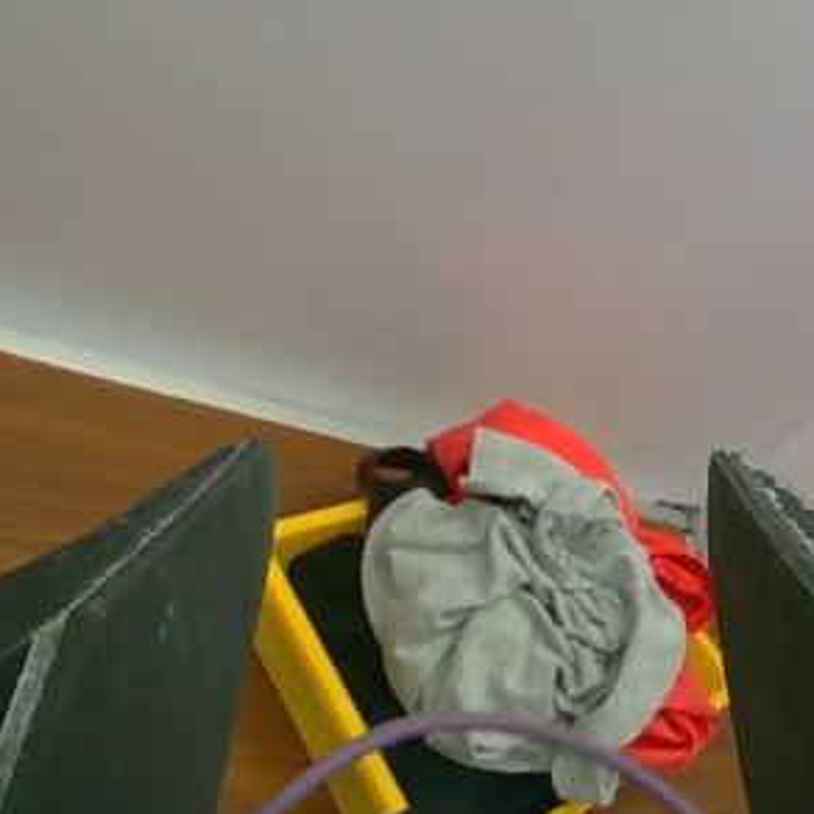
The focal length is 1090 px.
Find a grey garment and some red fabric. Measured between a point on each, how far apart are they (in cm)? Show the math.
Grey garment: at (514, 600), depth ≈ 65.9 cm
Red fabric: at (681, 731), depth ≈ 74.6 cm
Offset across the image ≈ 16.1 cm
Depth offset = 74.6 - 65.9 = 8.7 cm
Distance = √(offset across the image² + depth offset²) = √(16.1² + 8.7²) = 18.3 cm
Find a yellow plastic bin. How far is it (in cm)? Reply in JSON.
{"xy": [291, 650], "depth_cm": 64.8}
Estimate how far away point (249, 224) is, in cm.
74.8
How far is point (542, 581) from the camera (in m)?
0.666
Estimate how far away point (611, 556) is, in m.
0.686
